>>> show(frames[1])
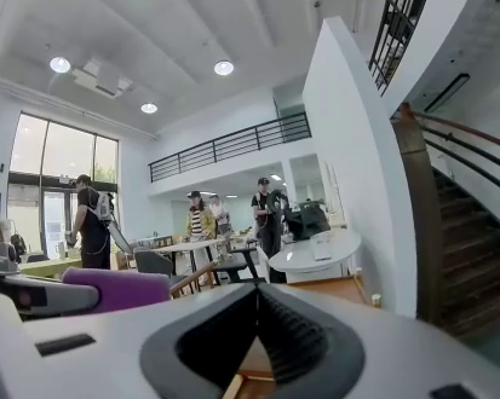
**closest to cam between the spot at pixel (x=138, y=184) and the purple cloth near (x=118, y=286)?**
When the spot at pixel (x=138, y=184) and the purple cloth near (x=118, y=286) are compared by distance to the camera, the closer is the purple cloth near (x=118, y=286).

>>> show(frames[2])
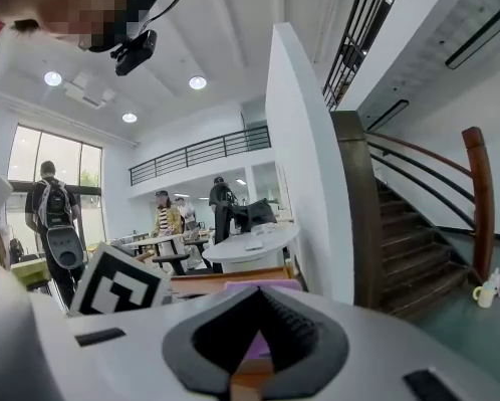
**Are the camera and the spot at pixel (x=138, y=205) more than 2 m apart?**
Yes.

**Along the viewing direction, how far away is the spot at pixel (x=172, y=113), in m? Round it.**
The spot at pixel (x=172, y=113) appears at a camera distance of 4.7 m.

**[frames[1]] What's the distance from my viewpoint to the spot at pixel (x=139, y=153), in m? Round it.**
The range from the camera to the spot at pixel (x=139, y=153) is 5.3 m.

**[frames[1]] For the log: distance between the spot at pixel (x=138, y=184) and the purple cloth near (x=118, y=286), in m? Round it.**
The Euclidean distance from the spot at pixel (x=138, y=184) to the purple cloth near (x=118, y=286) measures 6.0 m.

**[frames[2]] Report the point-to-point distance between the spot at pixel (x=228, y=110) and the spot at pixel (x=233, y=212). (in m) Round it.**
The real-world distance between the spot at pixel (x=228, y=110) and the spot at pixel (x=233, y=212) is approximately 4.6 m.

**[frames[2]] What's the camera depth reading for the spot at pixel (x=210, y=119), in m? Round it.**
The photo places the spot at pixel (x=210, y=119) at a depth of 4.6 m.

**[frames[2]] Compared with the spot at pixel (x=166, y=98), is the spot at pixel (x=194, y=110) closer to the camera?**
No.

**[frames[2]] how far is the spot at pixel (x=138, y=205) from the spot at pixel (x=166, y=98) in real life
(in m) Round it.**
The segment joining the spot at pixel (x=166, y=98) and the spot at pixel (x=138, y=205) has a length of 3.7 m.

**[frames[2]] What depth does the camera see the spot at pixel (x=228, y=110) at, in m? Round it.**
The spot at pixel (x=228, y=110) sits 4.5 m from the camera.

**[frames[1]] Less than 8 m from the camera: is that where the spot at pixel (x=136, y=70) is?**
Yes.

